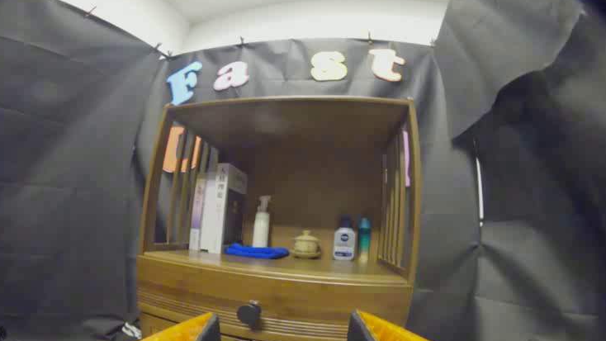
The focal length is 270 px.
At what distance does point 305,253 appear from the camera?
68.6 cm

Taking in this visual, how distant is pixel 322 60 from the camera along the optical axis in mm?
1421

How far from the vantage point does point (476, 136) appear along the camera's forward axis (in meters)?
1.003

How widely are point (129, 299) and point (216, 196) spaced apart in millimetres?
1098

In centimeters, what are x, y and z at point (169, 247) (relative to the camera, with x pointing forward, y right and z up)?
(57.7, -33.4, -21.0)

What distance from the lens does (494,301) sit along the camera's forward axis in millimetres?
628

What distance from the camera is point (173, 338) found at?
9.0 cm

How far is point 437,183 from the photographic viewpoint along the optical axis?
1.008 meters

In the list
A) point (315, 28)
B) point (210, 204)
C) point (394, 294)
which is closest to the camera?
point (394, 294)

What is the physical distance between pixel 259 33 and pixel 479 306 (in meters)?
2.215

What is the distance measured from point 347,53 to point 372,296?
4.821ft

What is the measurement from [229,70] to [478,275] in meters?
1.797

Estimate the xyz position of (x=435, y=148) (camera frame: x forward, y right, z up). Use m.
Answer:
(1.074, 0.584, 0.133)

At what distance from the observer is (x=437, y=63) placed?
124.5 centimetres

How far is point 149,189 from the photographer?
0.510 m

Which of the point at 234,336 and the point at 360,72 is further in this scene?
the point at 360,72

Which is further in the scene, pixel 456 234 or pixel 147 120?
pixel 147 120
